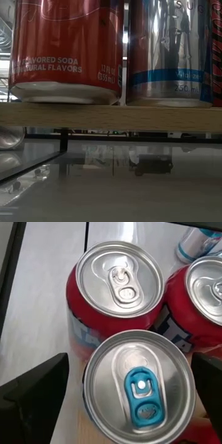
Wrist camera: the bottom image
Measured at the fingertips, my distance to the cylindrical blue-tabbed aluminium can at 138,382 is 0.017m.
